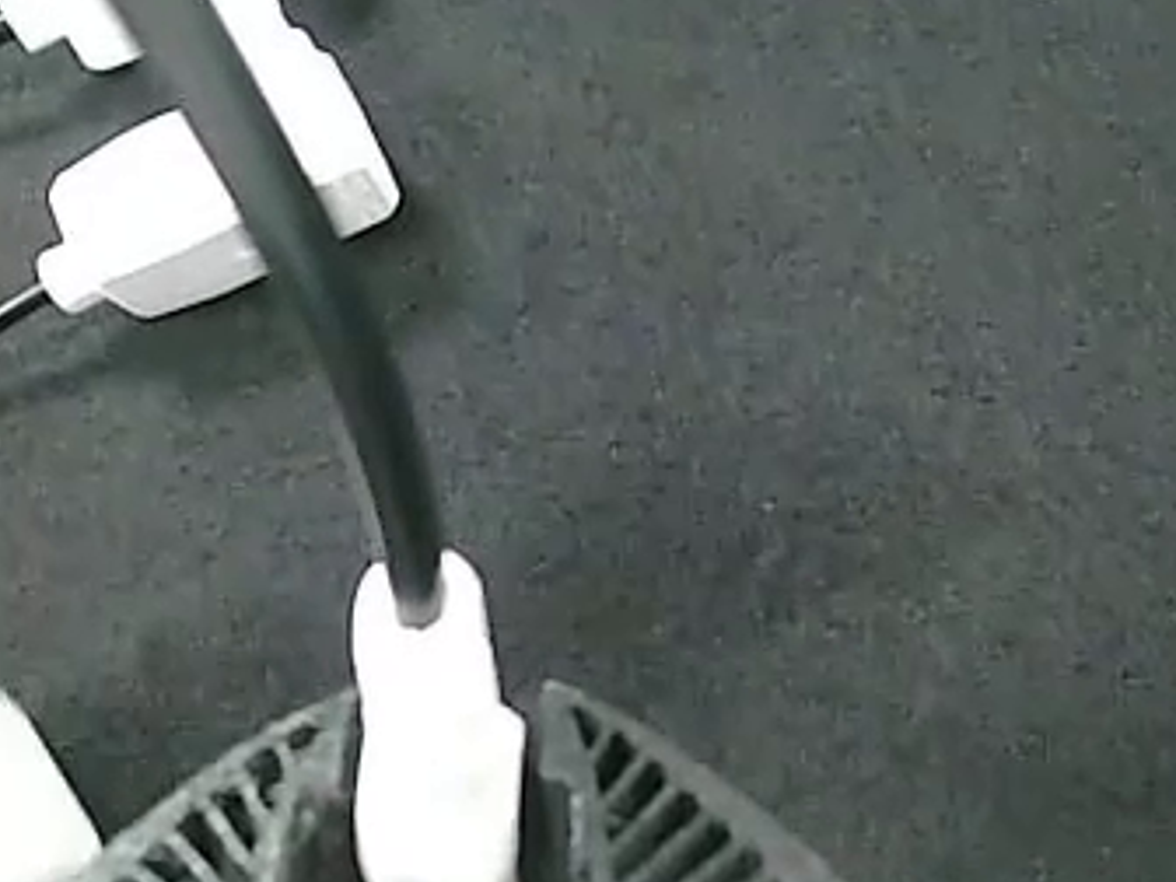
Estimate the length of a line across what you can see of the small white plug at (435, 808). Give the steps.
True size ~ 1.3 cm
Edge pixels: (355, 808), (519, 808)
Size in pixels = 519 - 355 = 164 px
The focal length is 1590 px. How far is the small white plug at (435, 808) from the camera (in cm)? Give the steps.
Depth = focal length * true size / size in pixels = 1590 * 1.3 / 164 = 12.6 cm
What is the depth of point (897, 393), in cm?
23.4
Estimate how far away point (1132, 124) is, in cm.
24.5
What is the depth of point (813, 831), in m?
0.21
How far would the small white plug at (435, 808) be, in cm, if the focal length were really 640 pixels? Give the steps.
Depth = focal length * true size / size in pixels = 640 * 1.3 / 164 = 5.1 cm
